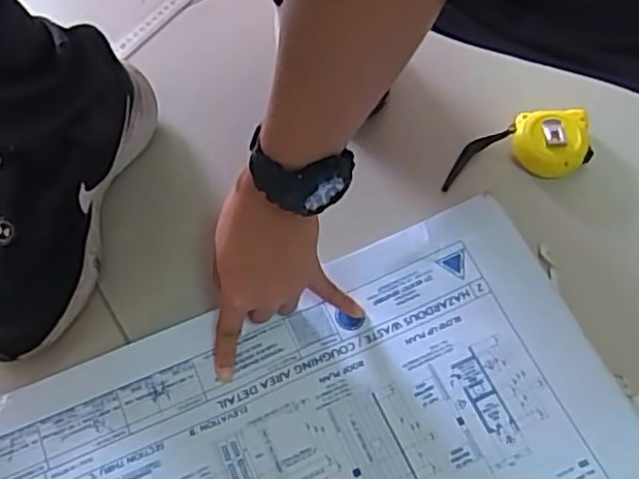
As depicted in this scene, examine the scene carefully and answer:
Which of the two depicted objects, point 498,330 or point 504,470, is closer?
point 504,470

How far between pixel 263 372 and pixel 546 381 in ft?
0.775

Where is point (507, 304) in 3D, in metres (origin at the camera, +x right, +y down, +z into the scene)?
(0.164, 0.056, 0.588)

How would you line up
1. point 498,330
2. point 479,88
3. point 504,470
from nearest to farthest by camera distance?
point 504,470, point 498,330, point 479,88

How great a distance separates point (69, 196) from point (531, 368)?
0.414 metres

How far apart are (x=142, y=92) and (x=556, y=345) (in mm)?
449

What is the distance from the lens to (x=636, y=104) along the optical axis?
27.36 inches

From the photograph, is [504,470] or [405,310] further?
[405,310]

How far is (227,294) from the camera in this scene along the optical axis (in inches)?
20.06

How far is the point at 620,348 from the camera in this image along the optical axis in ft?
1.871

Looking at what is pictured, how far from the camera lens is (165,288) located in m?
0.606

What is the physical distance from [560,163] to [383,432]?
0.992 feet

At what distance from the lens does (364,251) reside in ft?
2.041

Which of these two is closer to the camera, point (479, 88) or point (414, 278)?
point (414, 278)

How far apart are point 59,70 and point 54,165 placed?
88mm

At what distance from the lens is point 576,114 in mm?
654

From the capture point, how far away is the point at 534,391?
0.554 metres

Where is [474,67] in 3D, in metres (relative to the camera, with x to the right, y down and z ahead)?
(0.168, -0.186, 0.728)

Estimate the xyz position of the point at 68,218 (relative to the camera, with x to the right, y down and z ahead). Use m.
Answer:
(-0.213, -0.018, 0.571)

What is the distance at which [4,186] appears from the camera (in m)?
0.538

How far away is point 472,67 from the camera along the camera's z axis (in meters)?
0.729

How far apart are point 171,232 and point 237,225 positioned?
0.163 m

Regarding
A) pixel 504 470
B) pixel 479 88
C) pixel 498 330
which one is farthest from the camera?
pixel 479 88
